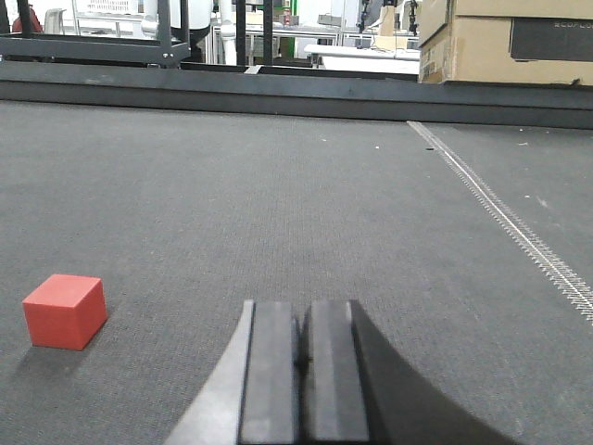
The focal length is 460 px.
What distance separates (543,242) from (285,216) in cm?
27.3

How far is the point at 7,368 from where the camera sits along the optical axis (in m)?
0.291

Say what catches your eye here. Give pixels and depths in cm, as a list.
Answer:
- block (64,312): 29.5 cm

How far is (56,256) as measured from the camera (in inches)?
16.52

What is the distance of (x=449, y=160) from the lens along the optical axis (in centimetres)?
73.1

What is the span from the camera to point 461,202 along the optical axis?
0.574 m

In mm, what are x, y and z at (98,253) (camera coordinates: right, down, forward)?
(-183, 43, 428)

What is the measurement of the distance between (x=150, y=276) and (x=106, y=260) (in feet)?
0.176

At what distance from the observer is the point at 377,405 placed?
7.8cm

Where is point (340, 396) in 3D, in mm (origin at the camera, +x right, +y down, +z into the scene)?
(9, 37, 90)

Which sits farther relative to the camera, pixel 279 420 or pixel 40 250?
pixel 40 250

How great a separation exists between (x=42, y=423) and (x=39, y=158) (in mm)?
502

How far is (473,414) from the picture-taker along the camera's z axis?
0.271 metres

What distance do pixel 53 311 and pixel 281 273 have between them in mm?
181

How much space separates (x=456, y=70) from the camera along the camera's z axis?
3.006 feet

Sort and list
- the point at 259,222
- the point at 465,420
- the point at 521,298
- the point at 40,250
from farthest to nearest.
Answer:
the point at 259,222 > the point at 40,250 > the point at 521,298 > the point at 465,420

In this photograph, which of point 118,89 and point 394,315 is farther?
point 118,89

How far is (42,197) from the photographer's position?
0.536 meters
